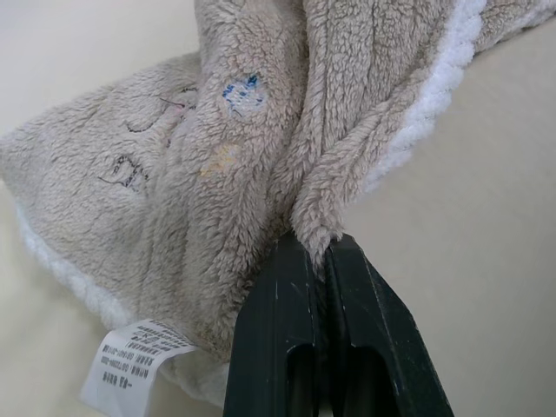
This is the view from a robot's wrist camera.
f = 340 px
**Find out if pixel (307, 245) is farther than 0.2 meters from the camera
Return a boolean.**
False

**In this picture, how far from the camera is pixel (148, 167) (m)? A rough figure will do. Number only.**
0.11

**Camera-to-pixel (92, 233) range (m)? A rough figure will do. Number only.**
0.11

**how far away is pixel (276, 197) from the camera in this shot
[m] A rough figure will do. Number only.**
0.09

